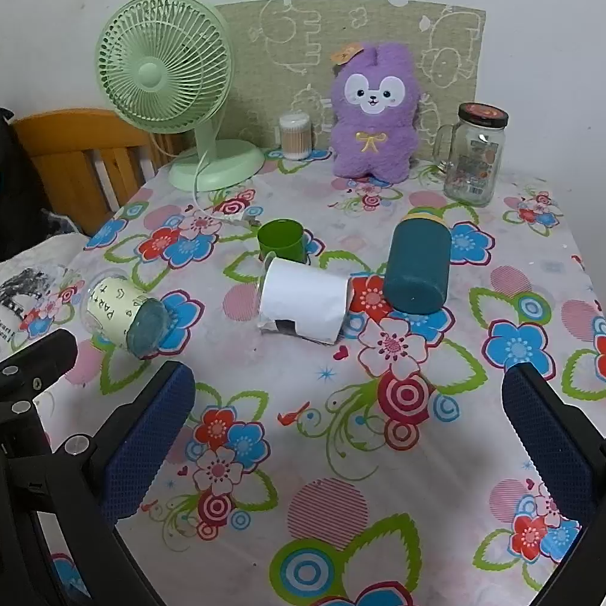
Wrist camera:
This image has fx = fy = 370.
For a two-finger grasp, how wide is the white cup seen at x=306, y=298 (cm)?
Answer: 7.7
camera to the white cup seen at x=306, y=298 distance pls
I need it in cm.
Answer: 31.6
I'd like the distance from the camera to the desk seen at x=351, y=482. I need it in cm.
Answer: 24.8
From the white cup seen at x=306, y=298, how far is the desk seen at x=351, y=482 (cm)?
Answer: 15.8
